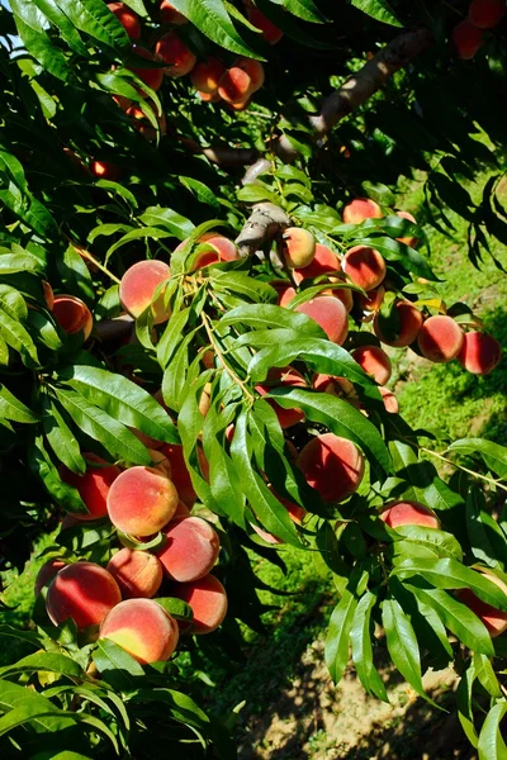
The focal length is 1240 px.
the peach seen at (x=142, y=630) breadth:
2.7 in.
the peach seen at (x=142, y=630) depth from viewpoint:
44.6 in.
